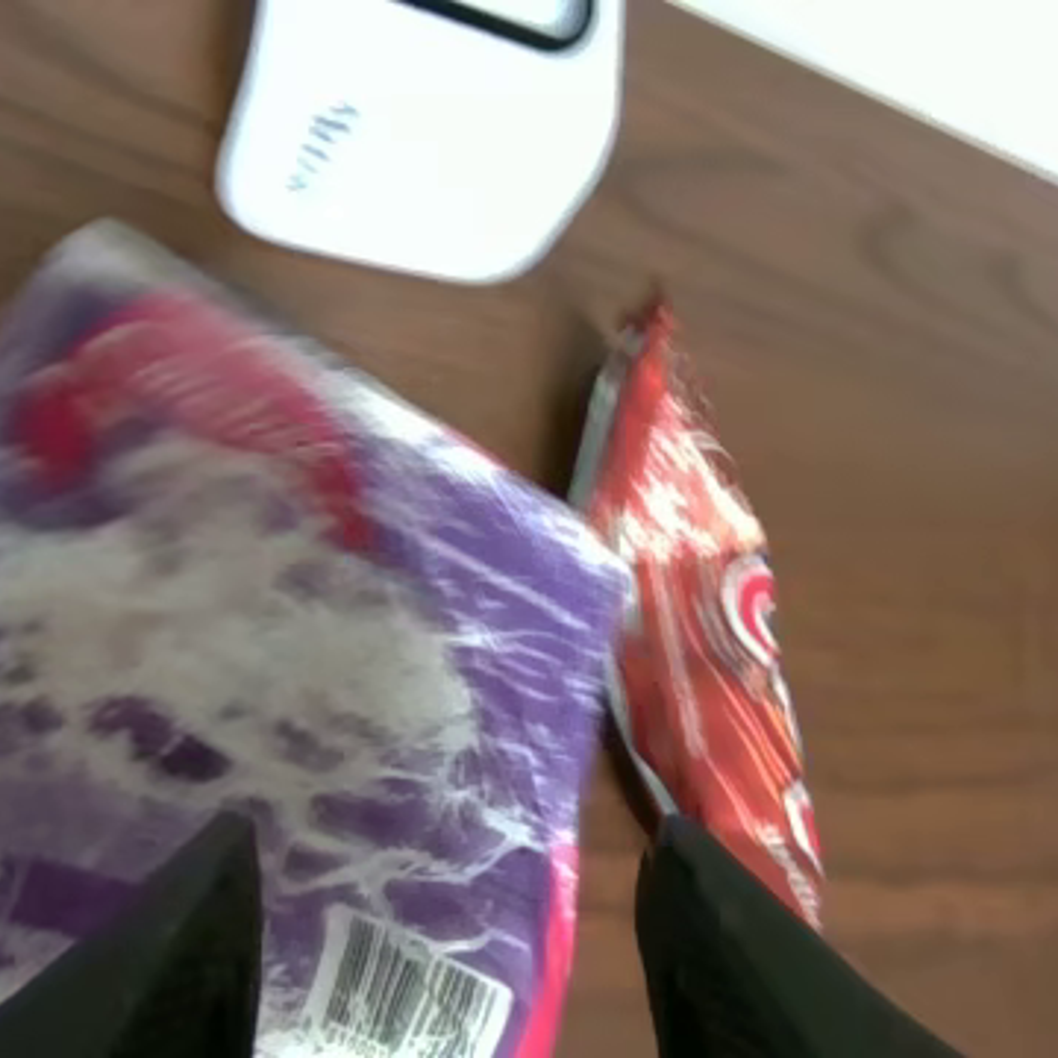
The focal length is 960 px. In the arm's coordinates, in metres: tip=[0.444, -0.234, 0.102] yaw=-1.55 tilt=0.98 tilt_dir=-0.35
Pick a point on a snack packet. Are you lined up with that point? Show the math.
Snack packet: pixel (207, 601)
Spot straight below the gripper: (274, 893)
Error right in the image: about -0.014 m
Error up in the image: about 0.040 m
Image right, in the arm's axes = (cos(yaw), sin(yaw)) = (cos(-1.55), sin(-1.55)) = (0.021, -1.000)
Image up, in the arm's axes = (-sin(yaw), cos(yaw)) = (1.000, 0.021)
Move = error right * image right + error up * image up = -0.014 * (0.021, -1.000) + 0.040 * (1.000, 0.021) = (0.040, 0.015) m
Target = tip + move = (0.444, -0.234) + (0.040, 0.015) = (0.484, -0.219) m
Distance to move = sqrt(0.040^2 + 0.015^2) = 0.043 m
Lined up (within 0.02 m)? 0.043 >= 0.02, so no
